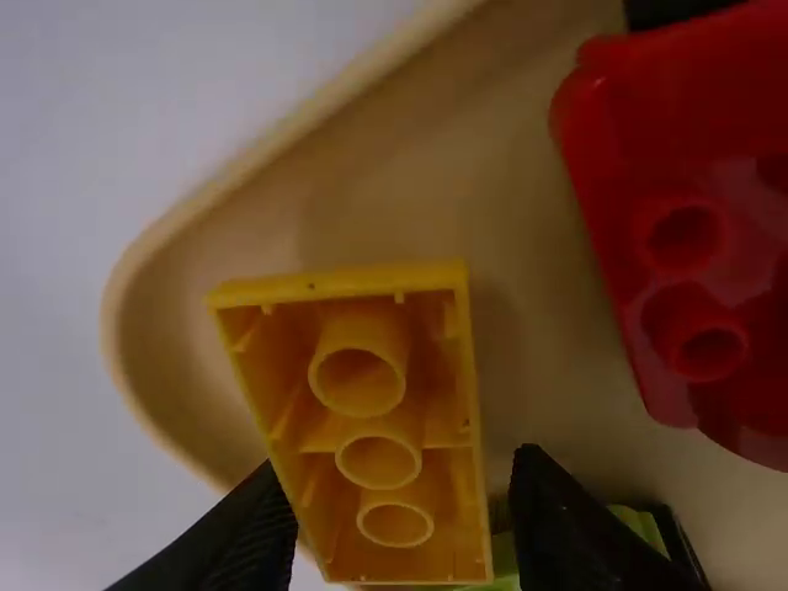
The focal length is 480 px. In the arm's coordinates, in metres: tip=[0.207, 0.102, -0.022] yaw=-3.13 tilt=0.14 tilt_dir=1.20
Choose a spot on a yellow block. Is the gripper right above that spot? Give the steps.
Yellow block: pixel (406, 431)
Going straight down, the gripper lands at: (407, 474)
Error right in the image ≈ 0.000 m
Error up in the image ≈ 0.028 m
Image right, in the arm's axes = (cos(yaw), sin(yaw)) = (cos(-3.13), sin(-3.13)) = (-1.000, -0.012)
Image up, in the arm's axes = (-sin(yaw), cos(yaw)) = (0.012, -1.000)
Move = error right × image right + error up × image up = 0.000 × (-1.000, -0.012) + 0.028 × (0.012, -1.000) = (0.000, -0.028) m
Target = tip + move = (0.207, 0.102) + (0.000, -0.028) = (0.207, 0.074) m
Distance to move = √(0.000² + (-0.028)²) = 0.028 m
Lined up (within 0.02 m)? 0.028 ≥ 0.02, so no
